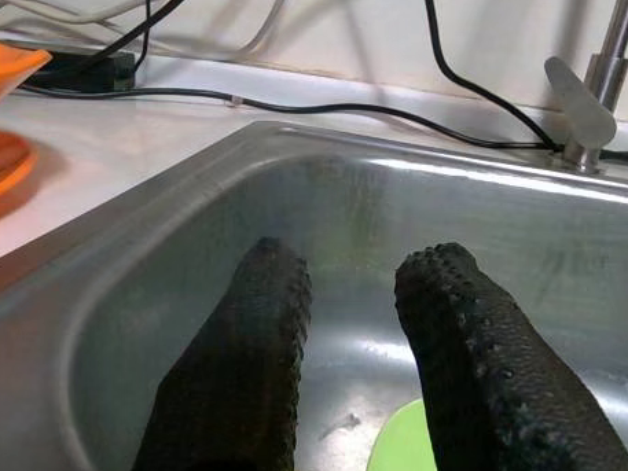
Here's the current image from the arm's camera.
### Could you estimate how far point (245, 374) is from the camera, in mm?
~67 mm

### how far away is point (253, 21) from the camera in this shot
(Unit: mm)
~504 mm

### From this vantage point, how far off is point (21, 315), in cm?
~17.2 cm

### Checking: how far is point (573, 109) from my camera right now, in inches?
~15.3 in

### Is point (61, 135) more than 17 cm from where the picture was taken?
yes

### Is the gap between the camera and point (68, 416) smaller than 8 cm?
no

